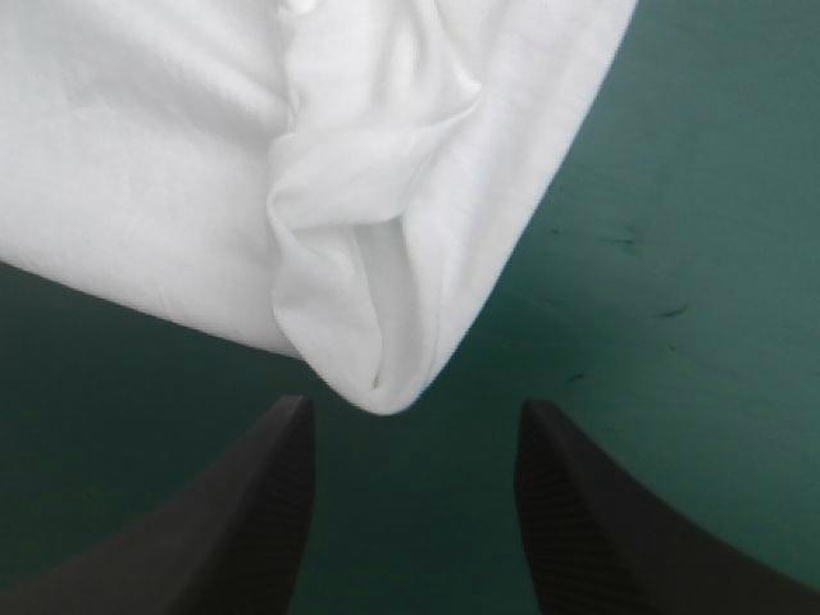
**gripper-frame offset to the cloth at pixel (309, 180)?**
1.1 inches to the left, 1.6 inches up, 2.3 inches forward

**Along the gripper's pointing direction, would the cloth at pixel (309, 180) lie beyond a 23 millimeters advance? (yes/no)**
yes

